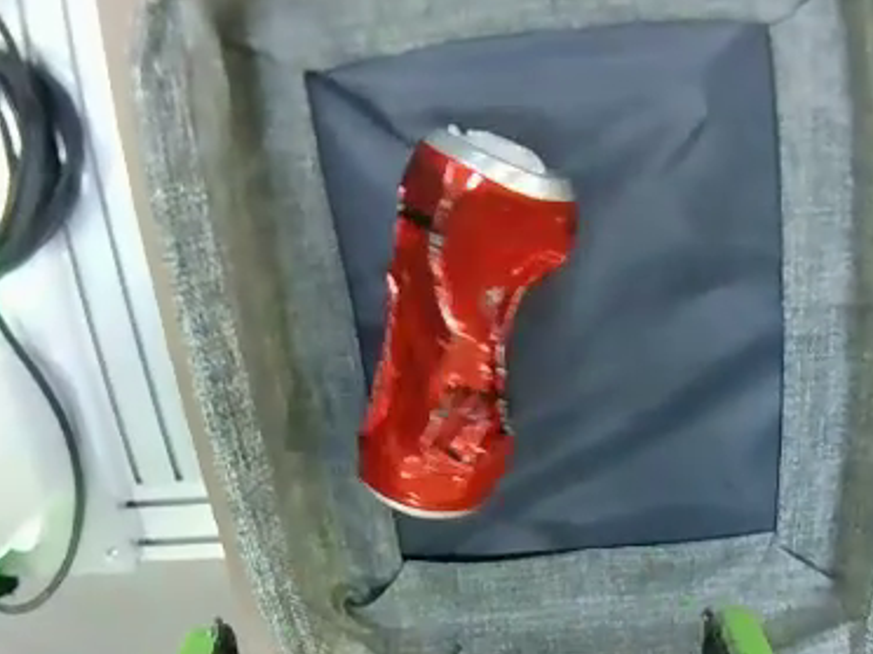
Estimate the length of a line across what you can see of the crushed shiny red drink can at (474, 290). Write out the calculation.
Real span ≈ 13.0 cm
Edges: (438, 516), (499, 136)
Span in the image = √((499 - 438)² + (516 - 136)²) = 385 px
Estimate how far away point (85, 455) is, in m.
0.530
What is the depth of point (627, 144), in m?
0.279
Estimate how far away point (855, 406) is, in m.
0.291
